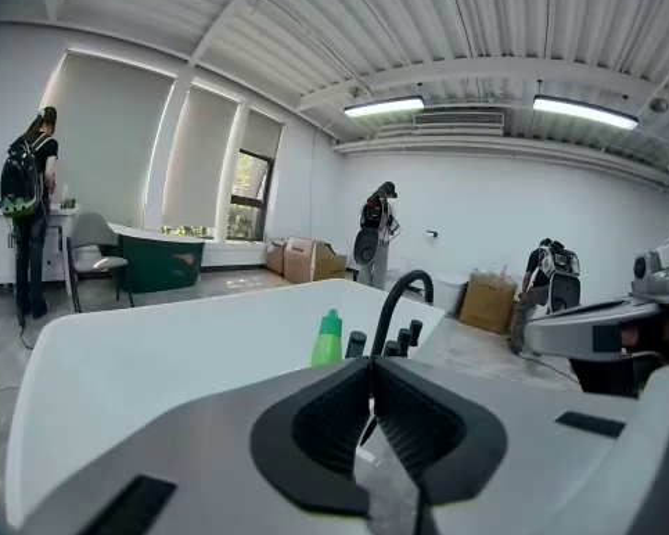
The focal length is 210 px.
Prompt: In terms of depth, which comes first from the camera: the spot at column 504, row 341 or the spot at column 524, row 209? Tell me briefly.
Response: Should be the spot at column 504, row 341.

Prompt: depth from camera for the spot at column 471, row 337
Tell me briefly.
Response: Looks like 6.3 ft.

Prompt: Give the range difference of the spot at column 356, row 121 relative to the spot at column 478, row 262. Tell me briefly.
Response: 1.8 ft behind.

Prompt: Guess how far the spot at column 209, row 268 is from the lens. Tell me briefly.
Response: Roughly 9.4 ft.

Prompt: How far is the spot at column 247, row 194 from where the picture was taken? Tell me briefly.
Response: It's 10.8 ft away.

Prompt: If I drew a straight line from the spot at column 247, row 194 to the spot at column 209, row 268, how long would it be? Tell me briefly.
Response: It's about 4.3 ft.

